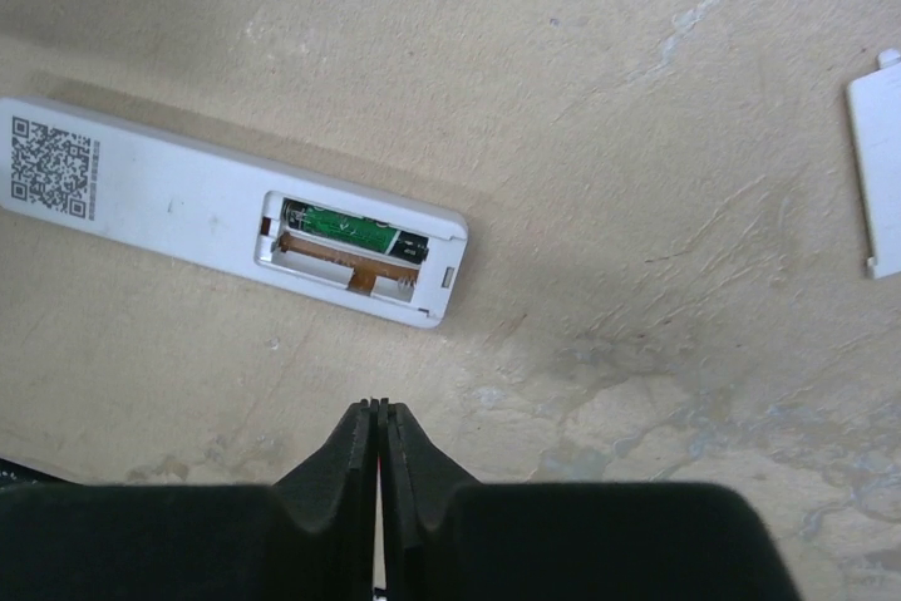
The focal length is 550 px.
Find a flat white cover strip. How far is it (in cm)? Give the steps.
Position in the image: (881, 163)
Endpoints: (877, 70), (877, 277)
Size in the image = 277 - 70 = 207 px
Physical size ≈ 6.1 cm
Distance from the camera = focal length · physical size / size in the image = 550 · 6.1 / 207 = 16.2 cm
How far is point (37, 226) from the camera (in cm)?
19.7
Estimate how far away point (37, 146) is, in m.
0.17
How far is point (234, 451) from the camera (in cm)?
22.0
